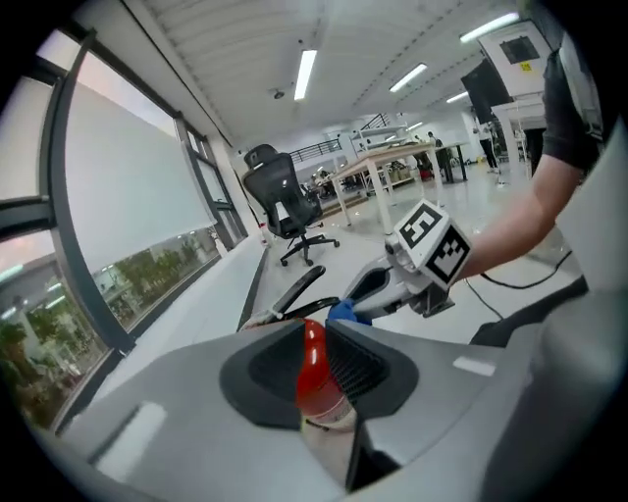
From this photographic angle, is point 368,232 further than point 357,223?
No

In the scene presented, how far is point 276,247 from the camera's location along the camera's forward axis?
2.551m

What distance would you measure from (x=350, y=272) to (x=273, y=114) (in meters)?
3.982

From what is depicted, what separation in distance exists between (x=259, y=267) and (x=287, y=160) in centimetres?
122.9

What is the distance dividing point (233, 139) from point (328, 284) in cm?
421.7

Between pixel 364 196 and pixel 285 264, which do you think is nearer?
pixel 285 264

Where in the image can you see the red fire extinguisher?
[316, 388]

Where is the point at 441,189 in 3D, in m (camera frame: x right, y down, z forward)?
(1.556, -0.704, 1.380)

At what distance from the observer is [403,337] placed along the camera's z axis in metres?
0.063

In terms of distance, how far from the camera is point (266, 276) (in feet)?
5.180

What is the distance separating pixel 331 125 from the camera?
4028 mm

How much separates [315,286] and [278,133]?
14.770ft

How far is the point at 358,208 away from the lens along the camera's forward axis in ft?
10.175

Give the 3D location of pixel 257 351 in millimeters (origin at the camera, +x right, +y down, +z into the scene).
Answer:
(-26, 50, 61)

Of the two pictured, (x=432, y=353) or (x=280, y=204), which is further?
(x=280, y=204)

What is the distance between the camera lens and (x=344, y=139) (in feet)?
13.637

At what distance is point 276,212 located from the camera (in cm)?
130.3

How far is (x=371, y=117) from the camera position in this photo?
389.1cm
